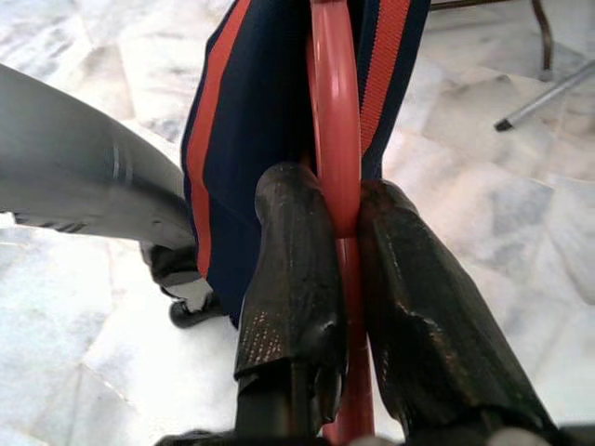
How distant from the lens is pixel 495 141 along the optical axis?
909 mm

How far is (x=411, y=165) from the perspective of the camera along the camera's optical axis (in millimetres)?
889

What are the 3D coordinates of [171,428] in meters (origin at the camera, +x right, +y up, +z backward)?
(-0.225, -0.374, -0.662)

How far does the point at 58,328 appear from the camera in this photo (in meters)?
0.751

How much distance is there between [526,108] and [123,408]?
106.5 centimetres

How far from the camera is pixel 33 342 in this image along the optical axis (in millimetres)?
740

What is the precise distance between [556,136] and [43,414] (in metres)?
1.255

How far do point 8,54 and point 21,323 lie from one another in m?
0.857

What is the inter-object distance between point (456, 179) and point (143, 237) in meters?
0.740

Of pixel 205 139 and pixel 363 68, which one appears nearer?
pixel 363 68

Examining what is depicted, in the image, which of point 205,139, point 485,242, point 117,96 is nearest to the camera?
point 205,139

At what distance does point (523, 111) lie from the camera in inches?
34.44

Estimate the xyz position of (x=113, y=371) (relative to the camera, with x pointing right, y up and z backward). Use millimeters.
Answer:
(-352, -291, -711)

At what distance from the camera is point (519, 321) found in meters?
0.724

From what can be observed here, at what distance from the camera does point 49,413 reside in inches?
26.91

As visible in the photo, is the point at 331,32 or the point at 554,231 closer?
the point at 331,32

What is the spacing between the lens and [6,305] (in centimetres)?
77.5

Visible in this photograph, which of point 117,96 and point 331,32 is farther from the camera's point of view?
point 117,96

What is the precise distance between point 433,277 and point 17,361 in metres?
0.914

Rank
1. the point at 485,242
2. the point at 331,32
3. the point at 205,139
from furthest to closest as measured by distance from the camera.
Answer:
1. the point at 485,242
2. the point at 205,139
3. the point at 331,32

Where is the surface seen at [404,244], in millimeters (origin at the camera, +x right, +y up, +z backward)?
(19, -5, -66)

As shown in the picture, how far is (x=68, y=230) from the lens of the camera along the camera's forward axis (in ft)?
0.931

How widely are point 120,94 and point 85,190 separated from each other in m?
0.907
